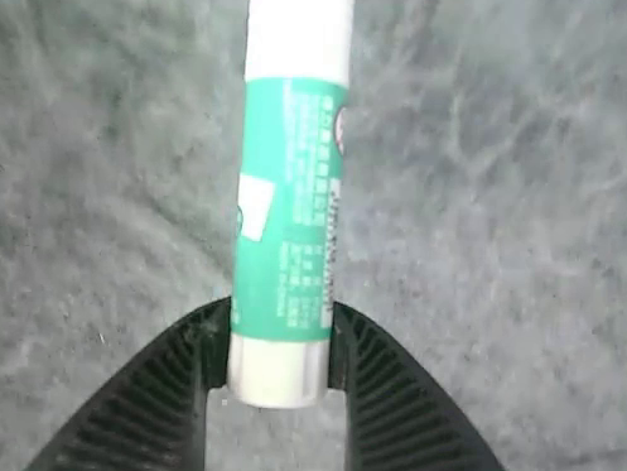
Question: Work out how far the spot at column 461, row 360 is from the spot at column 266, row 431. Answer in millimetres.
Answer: 83mm

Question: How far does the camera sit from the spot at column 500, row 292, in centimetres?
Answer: 20.2cm or so.

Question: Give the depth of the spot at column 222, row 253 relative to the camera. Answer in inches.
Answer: 7.7in or so.

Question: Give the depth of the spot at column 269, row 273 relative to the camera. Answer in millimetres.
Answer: The spot at column 269, row 273 sits about 114mm away.

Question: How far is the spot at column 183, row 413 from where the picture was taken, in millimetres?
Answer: 97mm, roughly.

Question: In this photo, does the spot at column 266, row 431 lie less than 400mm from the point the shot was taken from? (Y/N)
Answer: Y

